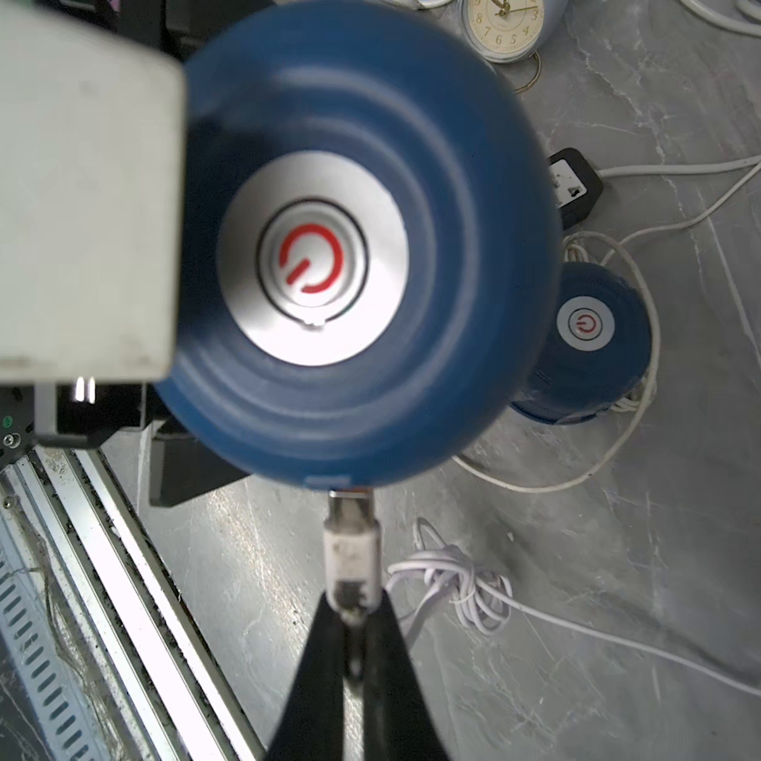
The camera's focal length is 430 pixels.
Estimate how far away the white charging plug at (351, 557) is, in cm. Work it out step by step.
Physical span ≈ 1.1 cm
Opposite edges: (323, 559), (380, 557)
Span in the image = sqrt((380 - 323)^2 + (559 - 557)^2) = 57 px
Depth = focal length * physical span / span in the image = 430 * 1.1 / 57 = 8.3 cm
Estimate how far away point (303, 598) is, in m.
0.329
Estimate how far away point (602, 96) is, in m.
0.390
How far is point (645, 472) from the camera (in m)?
0.315
